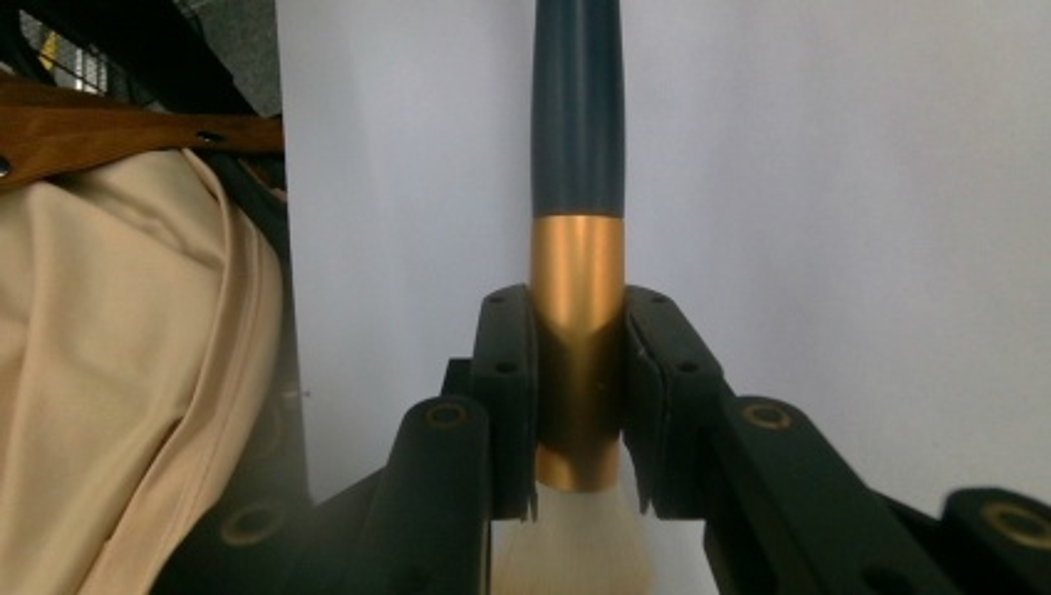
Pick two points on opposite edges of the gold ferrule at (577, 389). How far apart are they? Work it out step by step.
Actual span ≈ 4.2 cm
Endpoints: (577, 216), (577, 489)
Span in the image = 489 - 216 = 273 px
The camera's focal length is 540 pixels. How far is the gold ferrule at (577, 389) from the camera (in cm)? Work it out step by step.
Depth = focal length · actual span / span in the image = 540 · 4.2 / 273 = 8.3 cm
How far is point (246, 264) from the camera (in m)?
0.255
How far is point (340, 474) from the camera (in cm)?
17.1
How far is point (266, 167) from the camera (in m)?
0.308
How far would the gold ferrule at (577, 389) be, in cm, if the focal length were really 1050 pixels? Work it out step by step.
Depth = focal length · actual span / span in the image = 1050 · 4.2 / 273 = 16.2 cm
